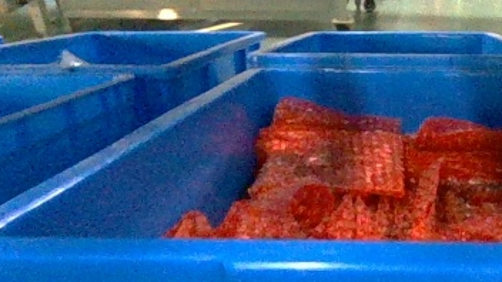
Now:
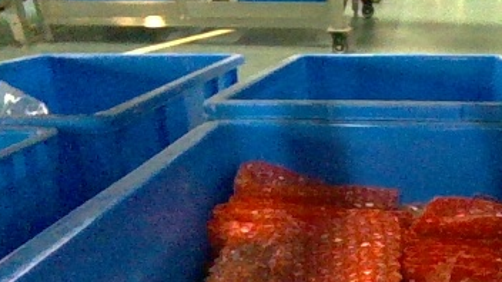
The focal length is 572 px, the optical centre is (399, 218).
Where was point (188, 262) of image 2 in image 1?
[244, 165]
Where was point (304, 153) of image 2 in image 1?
[326, 93]
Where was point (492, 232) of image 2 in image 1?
[472, 146]
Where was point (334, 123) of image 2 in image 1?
[350, 70]
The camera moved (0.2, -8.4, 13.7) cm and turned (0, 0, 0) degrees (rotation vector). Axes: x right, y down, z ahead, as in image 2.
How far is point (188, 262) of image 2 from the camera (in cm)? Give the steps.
Match in image 1: (244, 165)
Lens distortion: small
Without the rotation = (244, 165) rotated by (0, 0, 0) degrees = (244, 165)
Parallax in y = 165 - 262 = -97 px
Pixels from centre = 165 - 218 = -53 px
Depth = (focal length × move down - pixels from centre × move ahead) / parallax = (572 × (-8.4) - (-53) × 13.7) / (-97) = (-4804.8 - (-726.1)) / (-97) = -4078.7 / (-97) = 42.0 cm
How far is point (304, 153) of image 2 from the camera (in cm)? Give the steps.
Match in image 1: (326, 93)
Lens distortion: small
Without the rotation = (326, 93) rotated by (0, 0, 0) degrees = (326, 93)
Parallax in y = 93 - 153 = -60 px
Pixels from centre = 93 - 218 = -125 px
Depth = (focal length × move down - pixels from centre × move ahead) / parallax = (572 × (-8.4) - (-125) × 13.7) / (-60) = (-4804.8 - (-1712.5)) / (-60) = -3092.3 / (-60) = 51.5 cm
